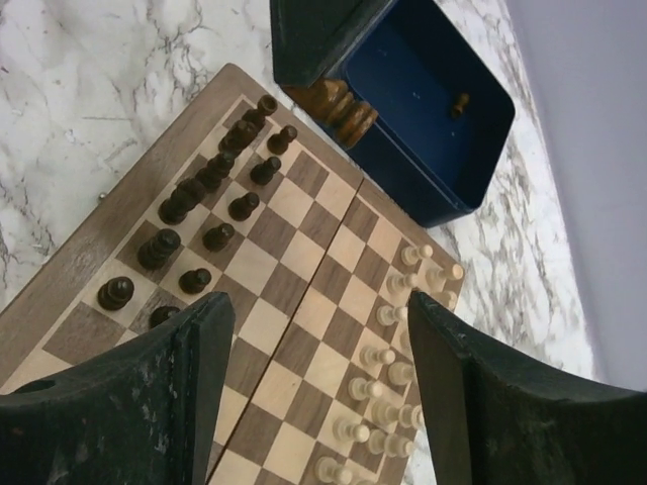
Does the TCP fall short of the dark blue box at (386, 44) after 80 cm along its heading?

nope

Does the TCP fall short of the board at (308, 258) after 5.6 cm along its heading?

yep

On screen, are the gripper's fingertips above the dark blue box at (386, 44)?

nope

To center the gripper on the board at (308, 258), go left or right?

left

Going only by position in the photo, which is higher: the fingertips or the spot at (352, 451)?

the fingertips

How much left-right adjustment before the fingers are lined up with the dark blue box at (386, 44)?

right: 6.4 cm

